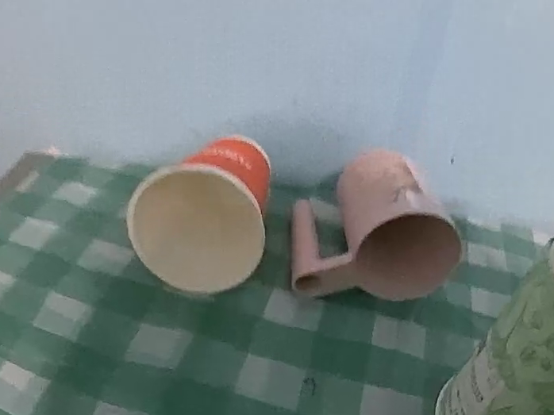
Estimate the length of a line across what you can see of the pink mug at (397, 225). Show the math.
Physical size ~ 11.8 cm
Opposite edges: (291, 223), (456, 227)
Apparent size = sqrt((456 - 291)**2 + (227 - 223)**2) = 165 px
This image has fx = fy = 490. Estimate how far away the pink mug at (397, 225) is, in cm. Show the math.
Depth = focal length * physical size / apparent size = 490 * 11.8 / 165 = 35.0 cm
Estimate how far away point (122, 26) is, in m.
0.33
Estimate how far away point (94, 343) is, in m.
0.26
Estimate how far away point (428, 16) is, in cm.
32.9
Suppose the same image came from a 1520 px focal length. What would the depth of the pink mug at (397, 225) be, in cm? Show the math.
Depth = focal length * physical size / apparent size = 1520 * 11.8 / 165 = 108.7 cm
